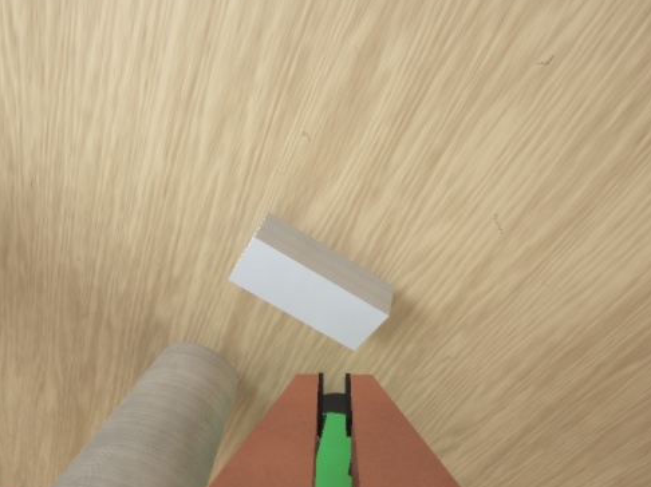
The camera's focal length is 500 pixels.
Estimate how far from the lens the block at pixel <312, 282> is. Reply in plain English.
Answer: Somewhere near 0.242 metres.
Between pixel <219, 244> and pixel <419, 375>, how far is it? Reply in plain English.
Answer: ~0.140 metres
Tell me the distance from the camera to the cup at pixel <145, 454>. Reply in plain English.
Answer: Approximately 0.258 metres.
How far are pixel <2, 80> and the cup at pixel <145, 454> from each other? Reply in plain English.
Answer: Best guess: 0.196 metres.
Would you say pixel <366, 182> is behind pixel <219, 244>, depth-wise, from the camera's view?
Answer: nope
